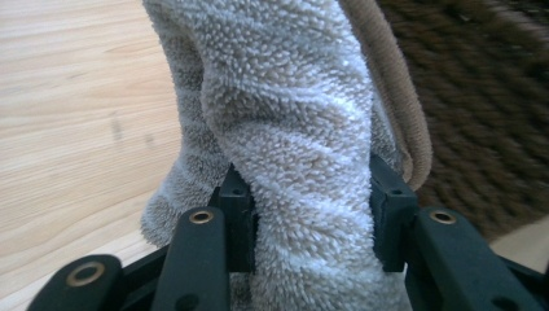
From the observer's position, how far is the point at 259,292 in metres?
0.079

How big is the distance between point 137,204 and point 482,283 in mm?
184

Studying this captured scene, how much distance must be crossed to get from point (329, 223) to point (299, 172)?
0.051 feet

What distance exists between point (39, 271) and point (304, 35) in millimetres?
186

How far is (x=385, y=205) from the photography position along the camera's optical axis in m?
0.075

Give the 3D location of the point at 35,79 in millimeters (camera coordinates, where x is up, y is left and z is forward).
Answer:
(63, 199, 231)

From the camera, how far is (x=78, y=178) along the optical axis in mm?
187

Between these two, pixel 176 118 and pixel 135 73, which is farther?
pixel 135 73

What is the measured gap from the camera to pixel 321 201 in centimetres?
7.6

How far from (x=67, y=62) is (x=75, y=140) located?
9.2cm

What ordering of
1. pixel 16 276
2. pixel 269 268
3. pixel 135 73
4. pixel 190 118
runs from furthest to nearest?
pixel 135 73, pixel 16 276, pixel 190 118, pixel 269 268

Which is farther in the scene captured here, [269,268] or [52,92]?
[52,92]

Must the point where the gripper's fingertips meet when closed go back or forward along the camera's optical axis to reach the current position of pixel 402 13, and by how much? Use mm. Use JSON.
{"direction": "forward", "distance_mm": 51}

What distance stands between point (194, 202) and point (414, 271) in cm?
7.6

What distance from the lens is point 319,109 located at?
7.7 cm

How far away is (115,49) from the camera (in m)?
0.265

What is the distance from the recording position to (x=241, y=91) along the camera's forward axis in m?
0.080

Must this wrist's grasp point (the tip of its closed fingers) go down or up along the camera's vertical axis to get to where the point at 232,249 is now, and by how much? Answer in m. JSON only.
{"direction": "down", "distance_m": 0.018}

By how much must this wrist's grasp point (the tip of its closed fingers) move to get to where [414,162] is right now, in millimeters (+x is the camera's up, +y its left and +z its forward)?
(5, -49, 4)

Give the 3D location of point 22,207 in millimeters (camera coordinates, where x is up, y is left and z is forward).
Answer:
(-32, 156, 172)

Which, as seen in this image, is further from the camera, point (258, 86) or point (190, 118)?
point (190, 118)

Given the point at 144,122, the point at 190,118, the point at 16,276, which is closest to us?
the point at 190,118

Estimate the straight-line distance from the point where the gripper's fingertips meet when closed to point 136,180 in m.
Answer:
0.131

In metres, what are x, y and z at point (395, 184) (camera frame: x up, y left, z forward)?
(-0.008, -0.034, 0.080)

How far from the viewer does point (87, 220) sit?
0.173 meters

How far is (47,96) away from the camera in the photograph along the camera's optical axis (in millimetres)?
223

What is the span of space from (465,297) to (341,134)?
45 millimetres
